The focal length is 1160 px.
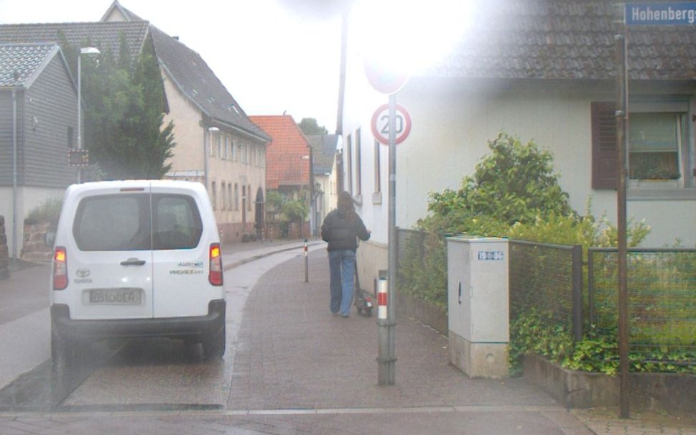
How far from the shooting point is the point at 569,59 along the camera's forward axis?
17.9 metres

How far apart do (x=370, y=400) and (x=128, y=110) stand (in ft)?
119

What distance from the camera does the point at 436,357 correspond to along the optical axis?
10858 millimetres

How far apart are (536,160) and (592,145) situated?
1392 mm

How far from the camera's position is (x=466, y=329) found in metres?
10.2

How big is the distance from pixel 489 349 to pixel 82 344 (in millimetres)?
3870

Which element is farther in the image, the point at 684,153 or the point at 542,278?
the point at 684,153

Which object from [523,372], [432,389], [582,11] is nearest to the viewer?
[432,389]

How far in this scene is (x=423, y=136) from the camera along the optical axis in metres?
17.7

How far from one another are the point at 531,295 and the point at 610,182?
8.03 metres

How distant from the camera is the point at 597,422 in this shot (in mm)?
8026

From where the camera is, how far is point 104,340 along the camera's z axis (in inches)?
435

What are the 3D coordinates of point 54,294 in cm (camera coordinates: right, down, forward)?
(-281, 71, 1095)

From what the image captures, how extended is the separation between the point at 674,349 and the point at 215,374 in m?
4.38

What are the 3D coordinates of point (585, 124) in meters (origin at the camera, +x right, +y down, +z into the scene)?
(3.58, -1.35, 17.98)

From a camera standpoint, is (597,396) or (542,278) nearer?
(597,396)

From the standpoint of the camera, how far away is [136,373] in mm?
10888

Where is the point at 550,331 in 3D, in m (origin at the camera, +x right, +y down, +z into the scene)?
(1.58, 0.85, 9.32)

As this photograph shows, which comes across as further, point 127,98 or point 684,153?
point 127,98

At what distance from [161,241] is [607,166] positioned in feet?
29.6

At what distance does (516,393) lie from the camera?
343 inches

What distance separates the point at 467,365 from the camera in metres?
10.1

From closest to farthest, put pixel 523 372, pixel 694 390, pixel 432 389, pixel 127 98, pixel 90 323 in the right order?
pixel 694 390
pixel 432 389
pixel 523 372
pixel 90 323
pixel 127 98
